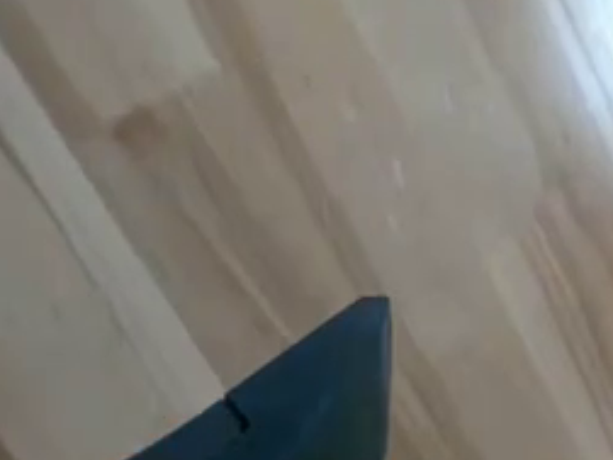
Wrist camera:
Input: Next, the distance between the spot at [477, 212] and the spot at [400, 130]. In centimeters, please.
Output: Approximately 4cm.
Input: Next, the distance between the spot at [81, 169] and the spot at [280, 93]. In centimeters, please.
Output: Approximately 6cm.
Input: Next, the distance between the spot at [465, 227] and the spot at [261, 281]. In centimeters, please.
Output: Approximately 7cm.
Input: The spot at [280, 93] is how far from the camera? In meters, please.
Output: Looks like 0.22m.
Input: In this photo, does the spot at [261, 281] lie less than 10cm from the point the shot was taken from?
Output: No
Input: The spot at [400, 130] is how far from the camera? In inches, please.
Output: 10in or so.
